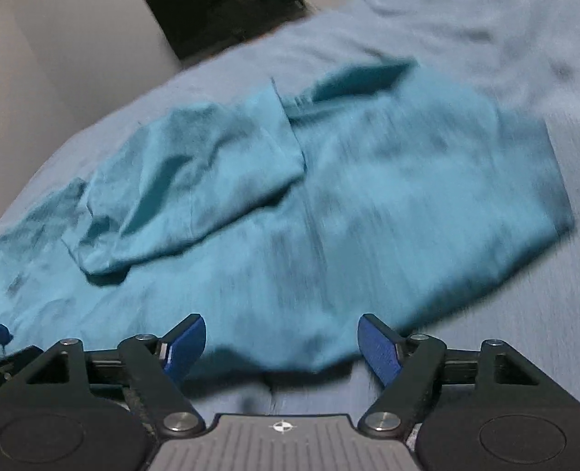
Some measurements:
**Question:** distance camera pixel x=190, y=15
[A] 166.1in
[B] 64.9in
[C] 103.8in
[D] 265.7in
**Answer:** B

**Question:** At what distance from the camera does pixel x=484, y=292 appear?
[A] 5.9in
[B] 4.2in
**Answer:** A

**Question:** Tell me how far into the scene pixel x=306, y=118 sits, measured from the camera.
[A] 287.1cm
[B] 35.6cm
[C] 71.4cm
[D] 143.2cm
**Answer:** B

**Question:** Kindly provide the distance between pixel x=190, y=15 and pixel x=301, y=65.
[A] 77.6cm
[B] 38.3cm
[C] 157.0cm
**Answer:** C

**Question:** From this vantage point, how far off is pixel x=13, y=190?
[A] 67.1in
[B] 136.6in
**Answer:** A

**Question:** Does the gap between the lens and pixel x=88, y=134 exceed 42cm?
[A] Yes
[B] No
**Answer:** A

